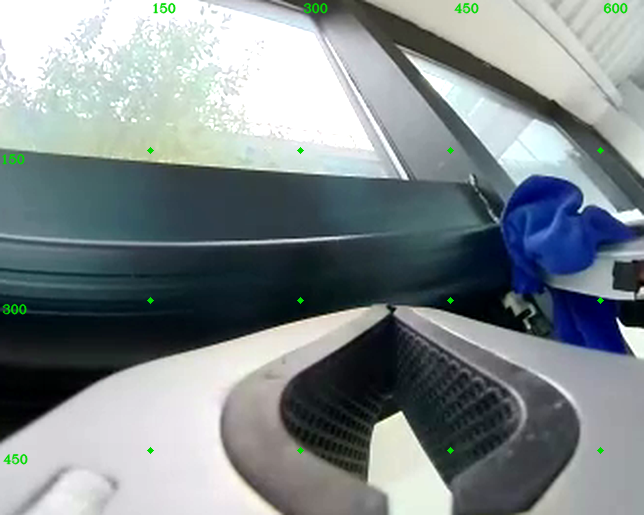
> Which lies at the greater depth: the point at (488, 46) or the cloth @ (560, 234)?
the point at (488, 46)
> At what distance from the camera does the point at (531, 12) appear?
around 30.2 in
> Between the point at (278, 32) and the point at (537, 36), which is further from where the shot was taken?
the point at (537, 36)
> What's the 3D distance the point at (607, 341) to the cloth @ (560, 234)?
around 3.9 in
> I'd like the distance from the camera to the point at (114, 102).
around 15.1 in
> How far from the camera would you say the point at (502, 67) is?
around 39.5 in
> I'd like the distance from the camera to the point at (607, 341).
around 6.2 in
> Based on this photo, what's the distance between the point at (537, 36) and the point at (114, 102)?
around 62.3 in
